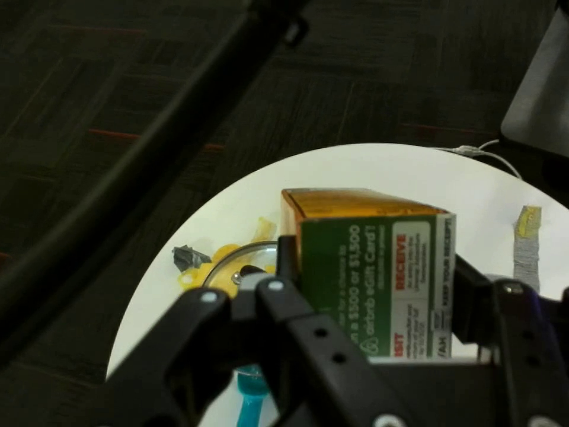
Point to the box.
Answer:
(364, 204)

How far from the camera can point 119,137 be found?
1764 mm

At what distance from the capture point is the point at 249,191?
0.611 m

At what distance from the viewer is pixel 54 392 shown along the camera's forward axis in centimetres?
126.1

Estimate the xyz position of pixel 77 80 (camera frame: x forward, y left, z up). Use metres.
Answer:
(1.998, 0.955, 0.616)

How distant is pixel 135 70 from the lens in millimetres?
1971

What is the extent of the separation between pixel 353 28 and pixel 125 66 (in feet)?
3.425

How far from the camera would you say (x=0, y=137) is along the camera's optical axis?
187.5cm

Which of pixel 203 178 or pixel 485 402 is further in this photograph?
pixel 203 178

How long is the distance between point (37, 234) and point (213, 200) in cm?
125.6

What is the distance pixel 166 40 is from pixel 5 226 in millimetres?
1091

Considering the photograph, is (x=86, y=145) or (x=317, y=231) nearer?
(x=317, y=231)

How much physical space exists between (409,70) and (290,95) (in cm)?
47.5

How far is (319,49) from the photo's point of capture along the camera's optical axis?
6.102 ft

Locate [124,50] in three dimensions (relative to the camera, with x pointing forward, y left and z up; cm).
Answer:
(206.1, 76.1, 77.5)

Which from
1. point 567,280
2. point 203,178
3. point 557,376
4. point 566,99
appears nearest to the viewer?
point 557,376

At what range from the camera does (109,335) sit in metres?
1.322

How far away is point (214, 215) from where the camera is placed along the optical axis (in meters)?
0.598
